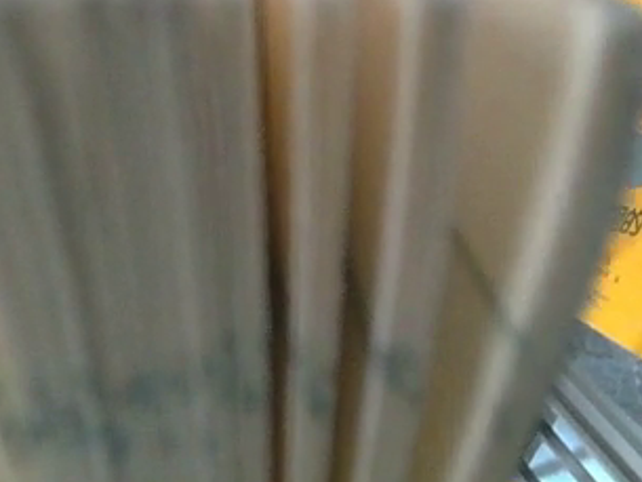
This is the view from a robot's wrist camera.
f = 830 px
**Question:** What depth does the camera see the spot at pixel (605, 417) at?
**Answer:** 490 millimeters

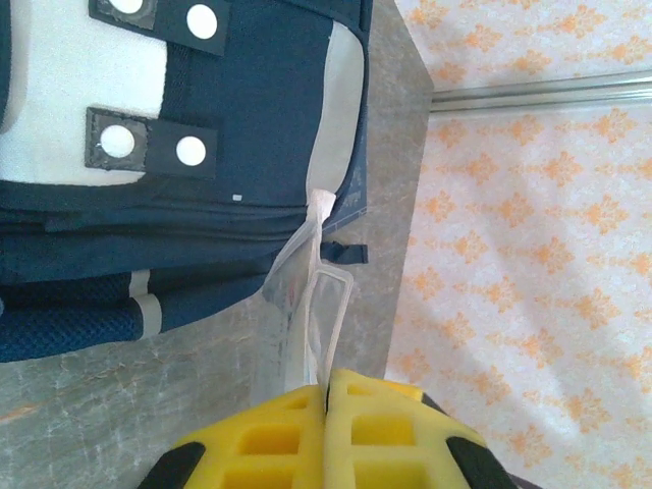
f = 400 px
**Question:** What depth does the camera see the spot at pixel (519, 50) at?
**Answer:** 597 millimeters

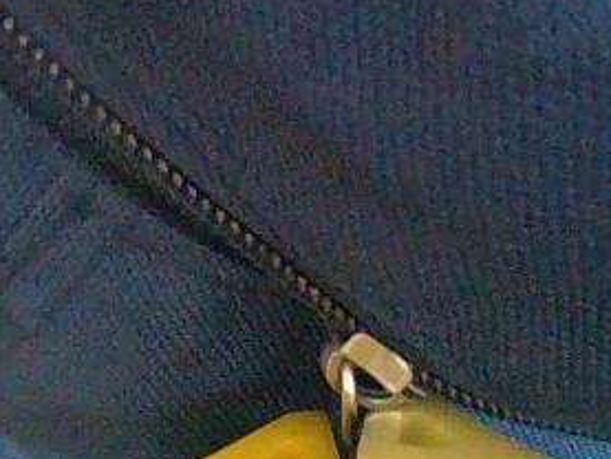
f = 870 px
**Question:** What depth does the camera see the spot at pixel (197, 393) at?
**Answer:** 110 millimeters

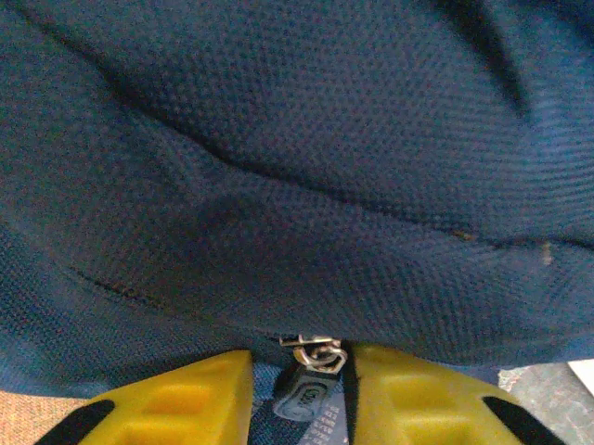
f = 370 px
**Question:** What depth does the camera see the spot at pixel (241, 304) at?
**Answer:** 67 millimeters

